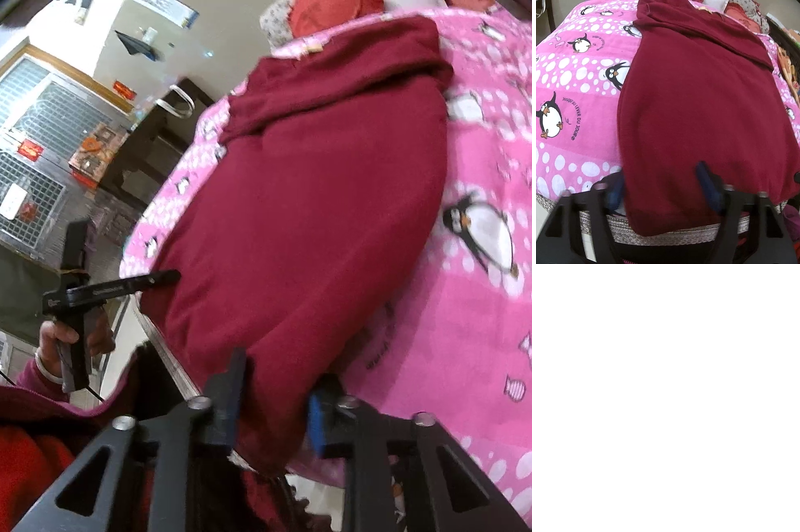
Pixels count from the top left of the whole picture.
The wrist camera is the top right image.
Camera distance of pixel x=638, y=232 (cm)?
=> 8.7 centimetres
How far does the camera sit from the dark red sweater at x=696, y=106 (cm)?
=> 14.6 centimetres
Compute the depth difference, pixel x=758, y=148 minus pixel x=678, y=139. I need it in cm.
=> 2.7 centimetres
Tell me which of the pink penguin blanket at x=564, y=106 and pixel x=598, y=38 is more distant from the lens.
=> Pixel x=598, y=38
What distance separates pixel x=643, y=107 from the camera (cm)?
=> 12.6 centimetres
What depth would a depth sensor at the camera report for pixel x=691, y=181 (cm)?
=> 11.7 centimetres
